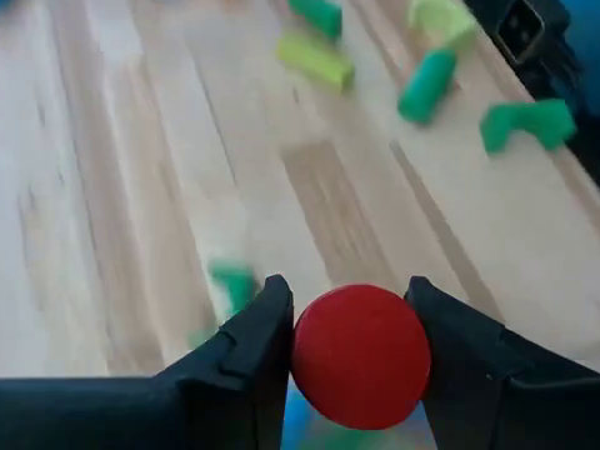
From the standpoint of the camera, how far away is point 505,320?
0.285 metres

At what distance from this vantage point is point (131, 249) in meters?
0.320

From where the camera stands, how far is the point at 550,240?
30.6 cm

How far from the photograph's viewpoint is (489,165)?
1.092 ft

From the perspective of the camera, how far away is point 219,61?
15.26 inches

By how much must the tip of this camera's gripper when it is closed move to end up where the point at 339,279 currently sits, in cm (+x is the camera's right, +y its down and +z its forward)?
(1.7, 2.1, 19.4)

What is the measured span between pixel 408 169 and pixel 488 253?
92 mm

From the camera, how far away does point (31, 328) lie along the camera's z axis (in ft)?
0.984

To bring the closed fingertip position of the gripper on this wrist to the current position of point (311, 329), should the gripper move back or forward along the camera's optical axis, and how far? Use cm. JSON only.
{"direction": "back", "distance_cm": 2.9}

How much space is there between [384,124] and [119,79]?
25.1 centimetres

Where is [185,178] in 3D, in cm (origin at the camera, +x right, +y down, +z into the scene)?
(-9.6, -3.9, 34.2)

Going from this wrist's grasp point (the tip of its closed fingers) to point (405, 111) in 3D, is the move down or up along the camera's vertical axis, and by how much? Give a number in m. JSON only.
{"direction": "up", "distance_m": 0.117}

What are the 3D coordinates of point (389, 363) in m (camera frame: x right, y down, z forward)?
(0.018, 0.027, 0.078)

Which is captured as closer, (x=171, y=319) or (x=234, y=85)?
(x=171, y=319)

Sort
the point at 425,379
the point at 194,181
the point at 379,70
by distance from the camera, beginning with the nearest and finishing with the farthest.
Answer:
the point at 425,379
the point at 194,181
the point at 379,70

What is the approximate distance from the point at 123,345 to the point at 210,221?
0.111m

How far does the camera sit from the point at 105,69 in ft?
1.281

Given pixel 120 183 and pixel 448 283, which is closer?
pixel 448 283

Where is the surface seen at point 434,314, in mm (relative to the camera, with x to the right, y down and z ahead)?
(28, 18, 83)

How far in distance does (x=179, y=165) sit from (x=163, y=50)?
0.133 metres

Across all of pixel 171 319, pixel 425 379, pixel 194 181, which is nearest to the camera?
pixel 425 379

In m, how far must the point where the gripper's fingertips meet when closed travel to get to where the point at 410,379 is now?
0.034

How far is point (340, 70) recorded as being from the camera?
0.359 metres

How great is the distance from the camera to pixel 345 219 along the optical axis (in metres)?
0.321

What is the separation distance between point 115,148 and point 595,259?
1.314 ft

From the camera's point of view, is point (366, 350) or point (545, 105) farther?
point (545, 105)

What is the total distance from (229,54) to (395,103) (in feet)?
0.543
